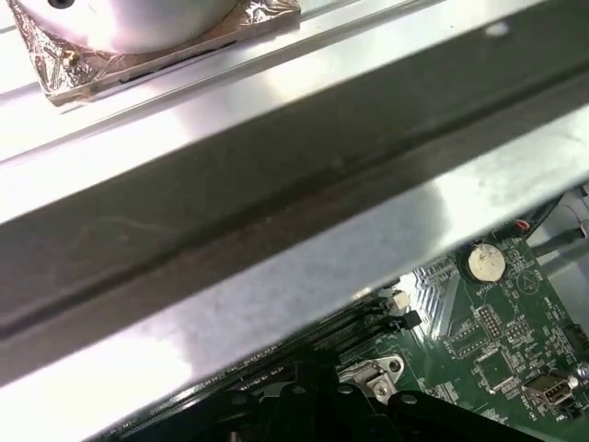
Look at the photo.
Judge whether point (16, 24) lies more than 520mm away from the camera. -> no
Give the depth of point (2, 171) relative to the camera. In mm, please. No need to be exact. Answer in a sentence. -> Point (2, 171) sits about 199mm away.
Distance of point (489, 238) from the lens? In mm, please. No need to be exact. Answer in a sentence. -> I'd say 194mm.
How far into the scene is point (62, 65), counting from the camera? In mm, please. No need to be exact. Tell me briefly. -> Somewhere near 209mm.
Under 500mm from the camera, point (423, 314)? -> yes
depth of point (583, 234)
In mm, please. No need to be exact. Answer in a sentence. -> It's roughly 216mm from the lens.
